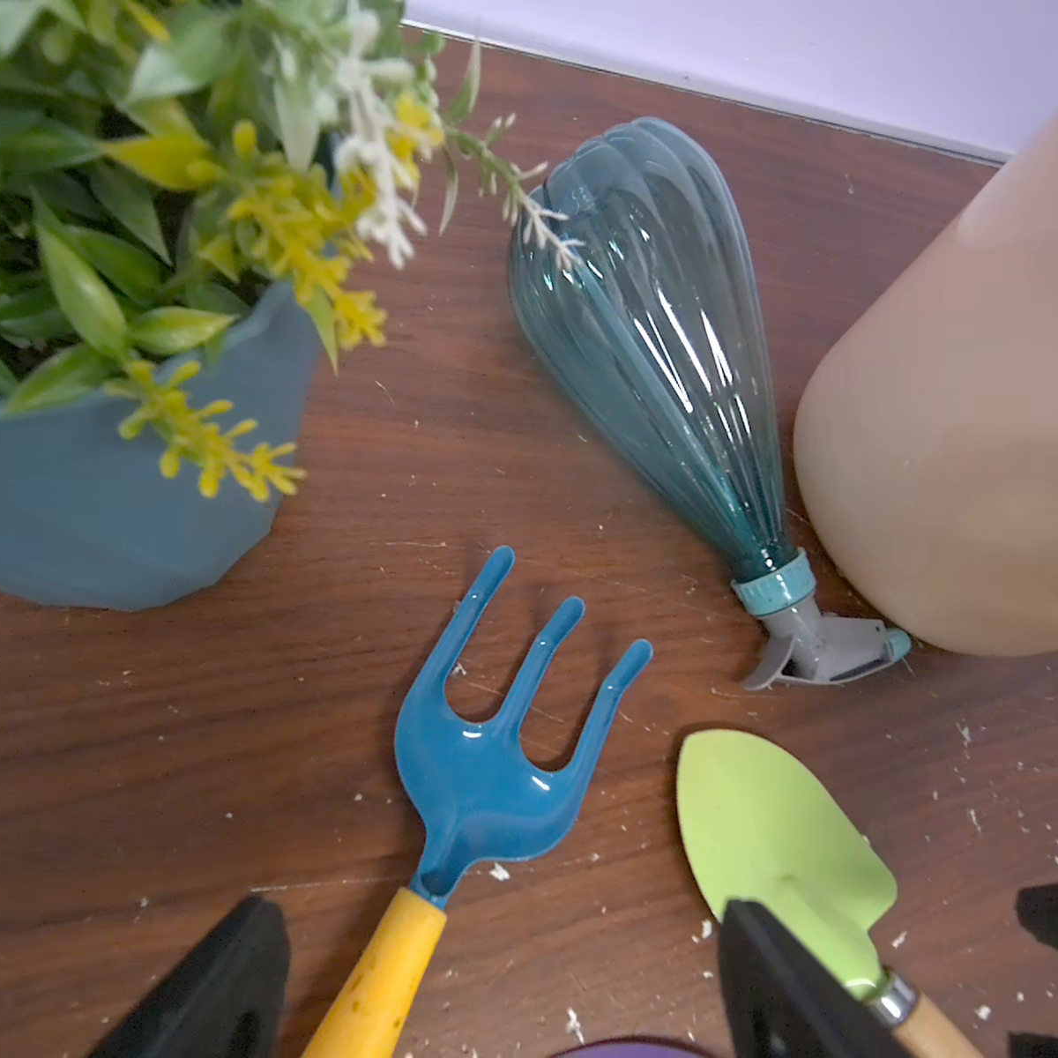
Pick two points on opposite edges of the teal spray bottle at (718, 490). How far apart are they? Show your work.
Physical span ≈ 22.4 cm
Opposite edges: (579, 147), (798, 685)
Span in pixels = √((798 - 579)² + (685 - 147)²) = 581 px
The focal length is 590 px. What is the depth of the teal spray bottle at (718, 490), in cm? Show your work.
Depth = focal length × physical span / span in pixels = 590 × 22.4 / 581 = 22.7 cm
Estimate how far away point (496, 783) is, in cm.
20.5
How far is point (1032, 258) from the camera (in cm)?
18.6
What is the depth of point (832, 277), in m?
0.383
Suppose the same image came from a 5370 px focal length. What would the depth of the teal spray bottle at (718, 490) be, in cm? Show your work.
Depth = focal length × physical span / span in pixels = 5370 × 22.4 / 581 = 207.0 cm
